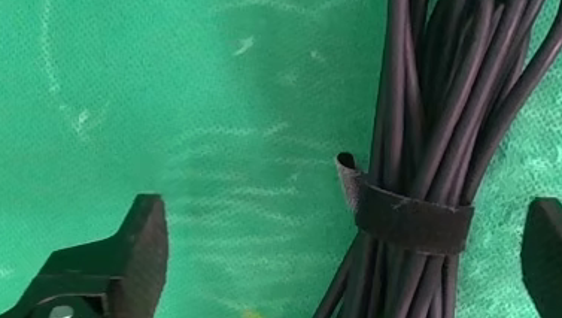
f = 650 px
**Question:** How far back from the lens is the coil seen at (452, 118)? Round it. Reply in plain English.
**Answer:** Maybe 0.13 m.

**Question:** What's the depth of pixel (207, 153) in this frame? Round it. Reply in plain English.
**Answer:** I'd say 0.17 m.

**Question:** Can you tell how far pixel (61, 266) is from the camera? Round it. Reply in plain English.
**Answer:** I'd say 0.13 m.

